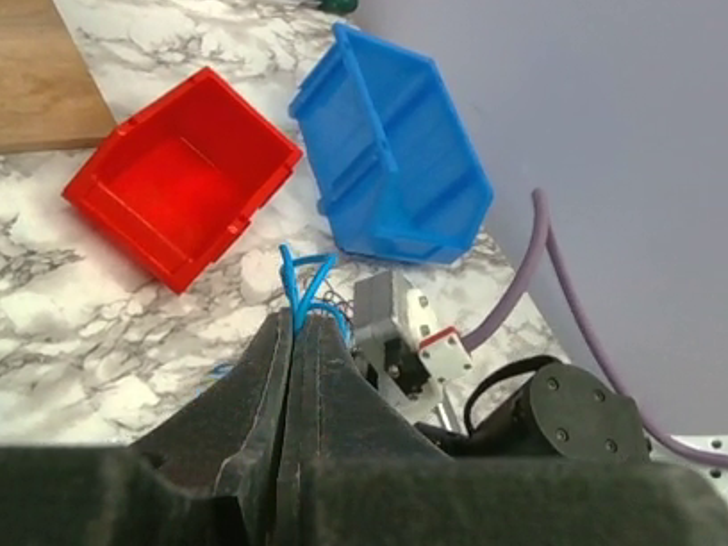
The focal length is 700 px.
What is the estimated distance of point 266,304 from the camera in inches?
24.56

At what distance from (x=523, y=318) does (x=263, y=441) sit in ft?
2.689

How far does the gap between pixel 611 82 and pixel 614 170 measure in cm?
10.2

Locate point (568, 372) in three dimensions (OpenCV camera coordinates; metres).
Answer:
(0.102, 0.049, 0.356)

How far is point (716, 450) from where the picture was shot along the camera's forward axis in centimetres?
39.7

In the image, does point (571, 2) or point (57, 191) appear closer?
point (57, 191)

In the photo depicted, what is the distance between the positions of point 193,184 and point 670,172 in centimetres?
52.9

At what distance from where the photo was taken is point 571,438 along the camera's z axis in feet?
1.076

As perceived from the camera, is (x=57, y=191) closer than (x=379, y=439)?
No

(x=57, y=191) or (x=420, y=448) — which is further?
(x=57, y=191)

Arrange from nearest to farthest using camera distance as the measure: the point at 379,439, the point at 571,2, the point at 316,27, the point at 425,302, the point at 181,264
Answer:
the point at 379,439 → the point at 425,302 → the point at 181,264 → the point at 571,2 → the point at 316,27

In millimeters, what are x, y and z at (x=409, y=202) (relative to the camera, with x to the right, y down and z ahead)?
(53, -84, 825)

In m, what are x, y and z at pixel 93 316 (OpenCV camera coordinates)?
(-0.200, 0.032, 0.510)

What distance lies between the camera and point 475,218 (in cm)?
75.3

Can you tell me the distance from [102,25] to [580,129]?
0.559 meters

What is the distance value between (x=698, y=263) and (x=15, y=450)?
857 millimetres

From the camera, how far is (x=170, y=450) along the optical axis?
0.076 metres

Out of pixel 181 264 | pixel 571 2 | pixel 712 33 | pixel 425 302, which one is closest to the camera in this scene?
pixel 425 302

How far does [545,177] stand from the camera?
2.932ft

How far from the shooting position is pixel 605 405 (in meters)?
0.350

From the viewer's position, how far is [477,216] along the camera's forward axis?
0.752 metres

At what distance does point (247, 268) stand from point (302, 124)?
228 mm

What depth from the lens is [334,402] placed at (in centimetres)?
9.4
